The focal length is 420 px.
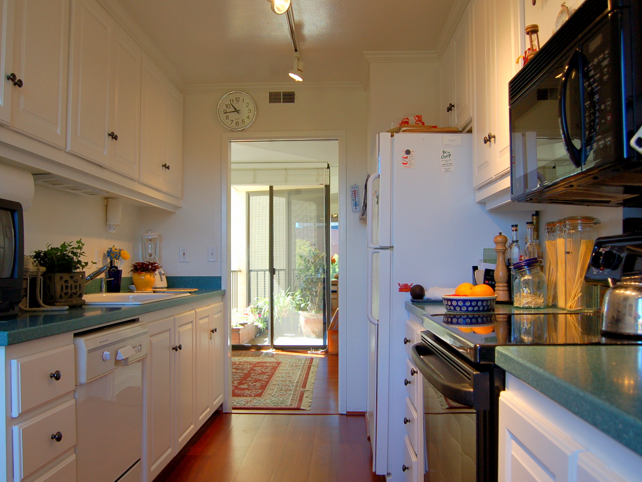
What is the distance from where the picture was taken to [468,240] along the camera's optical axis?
83.4 inches

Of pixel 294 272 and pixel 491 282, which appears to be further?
pixel 294 272

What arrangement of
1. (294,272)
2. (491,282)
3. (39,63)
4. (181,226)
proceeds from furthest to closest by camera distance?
(294,272) → (181,226) → (491,282) → (39,63)

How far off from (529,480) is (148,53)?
287cm

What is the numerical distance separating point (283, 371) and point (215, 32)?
10.0 ft

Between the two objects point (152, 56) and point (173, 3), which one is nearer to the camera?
point (173, 3)

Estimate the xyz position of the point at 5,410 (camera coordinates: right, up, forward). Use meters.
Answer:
(-0.85, -0.46, 1.15)

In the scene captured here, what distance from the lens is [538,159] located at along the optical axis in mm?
1337

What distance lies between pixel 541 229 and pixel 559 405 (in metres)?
1.53

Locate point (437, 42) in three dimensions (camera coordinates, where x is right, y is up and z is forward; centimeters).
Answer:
(75, 128, 272)

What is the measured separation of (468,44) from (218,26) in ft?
4.63

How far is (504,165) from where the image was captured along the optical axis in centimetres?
169

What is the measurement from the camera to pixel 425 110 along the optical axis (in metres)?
2.89

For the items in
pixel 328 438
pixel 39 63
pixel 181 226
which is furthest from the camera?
pixel 181 226

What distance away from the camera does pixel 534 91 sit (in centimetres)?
132

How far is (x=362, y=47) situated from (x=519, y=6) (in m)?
1.33

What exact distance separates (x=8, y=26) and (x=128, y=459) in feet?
5.60

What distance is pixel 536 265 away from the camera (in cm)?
169

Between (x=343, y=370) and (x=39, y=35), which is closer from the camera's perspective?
(x=39, y=35)

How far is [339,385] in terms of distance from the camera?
10.3 ft

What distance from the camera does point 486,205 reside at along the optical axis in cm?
209

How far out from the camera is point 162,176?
287 centimetres

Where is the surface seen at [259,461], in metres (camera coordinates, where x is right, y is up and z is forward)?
(-0.34, -1.23, 2.36)
